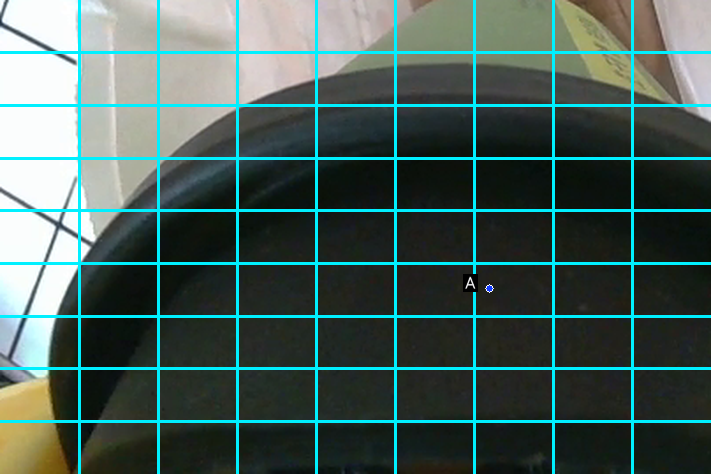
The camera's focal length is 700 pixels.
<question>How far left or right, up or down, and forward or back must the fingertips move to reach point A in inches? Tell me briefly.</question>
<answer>0.0 in to the right, 1.6 in up and 1.1 in back.</answer>
